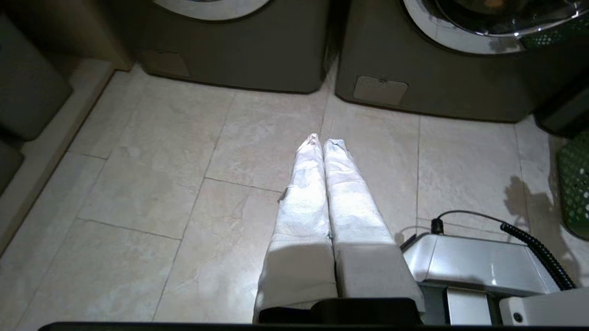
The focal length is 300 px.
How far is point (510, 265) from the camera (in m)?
0.58
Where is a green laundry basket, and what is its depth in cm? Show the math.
Location: (573, 154)
Opposite edges: (573, 139), (573, 232)
Size in pixels = 232 − 139 = 93 px
True size ≈ 28.1 cm
Depth = focal length × true size / size in pixels = 300 × 28.1 / 93 = 90.6 cm
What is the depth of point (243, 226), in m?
0.88
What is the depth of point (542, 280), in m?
0.58
